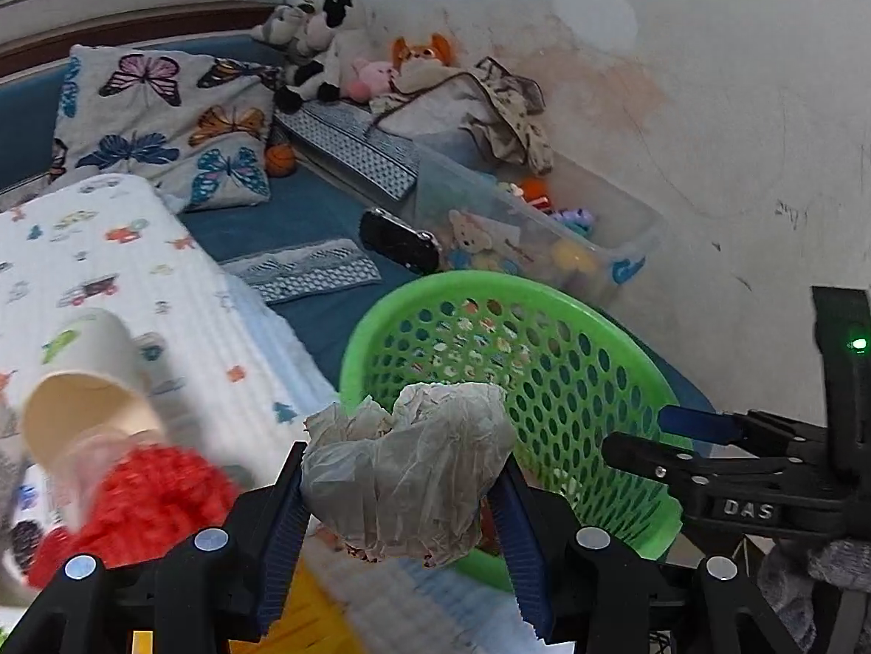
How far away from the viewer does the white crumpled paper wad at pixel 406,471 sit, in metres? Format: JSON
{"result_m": 0.101}
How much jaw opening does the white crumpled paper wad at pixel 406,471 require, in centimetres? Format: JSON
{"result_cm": 4.6}
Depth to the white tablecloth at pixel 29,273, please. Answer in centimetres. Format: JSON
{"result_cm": 30.7}
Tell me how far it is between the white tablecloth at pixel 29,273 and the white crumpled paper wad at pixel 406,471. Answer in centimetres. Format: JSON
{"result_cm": 40.2}
